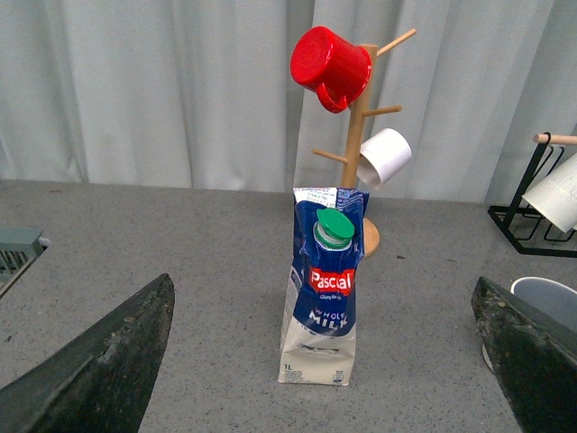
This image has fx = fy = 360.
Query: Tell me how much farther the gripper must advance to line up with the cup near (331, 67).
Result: About 34.1 cm along the axis.
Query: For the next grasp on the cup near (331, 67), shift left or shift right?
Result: Right!
